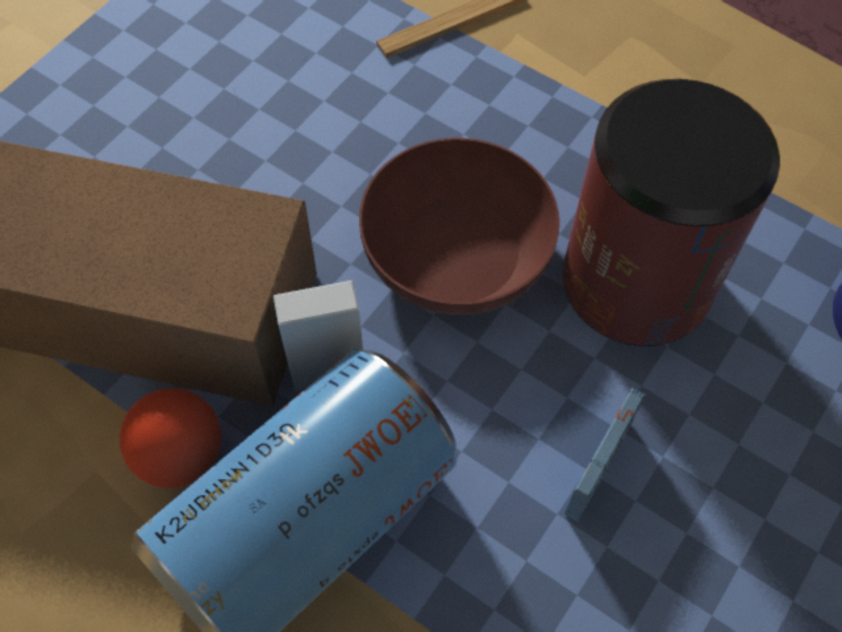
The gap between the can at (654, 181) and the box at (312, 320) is 10 cm.
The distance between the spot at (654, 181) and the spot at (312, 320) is 15 cm.
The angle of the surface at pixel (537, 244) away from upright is 41°.
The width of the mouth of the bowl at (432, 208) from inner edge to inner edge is 9 cm.
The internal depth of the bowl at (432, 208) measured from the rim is 3 cm.
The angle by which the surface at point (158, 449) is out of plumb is 55°.
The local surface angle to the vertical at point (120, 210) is 90°.
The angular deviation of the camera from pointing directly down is 29°.
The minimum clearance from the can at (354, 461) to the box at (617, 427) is 5 cm.
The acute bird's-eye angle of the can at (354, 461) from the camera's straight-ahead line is 45°.
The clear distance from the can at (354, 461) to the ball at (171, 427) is 1 cm.
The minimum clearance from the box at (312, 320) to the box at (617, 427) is 11 cm.
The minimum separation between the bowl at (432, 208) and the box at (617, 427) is 7 cm.
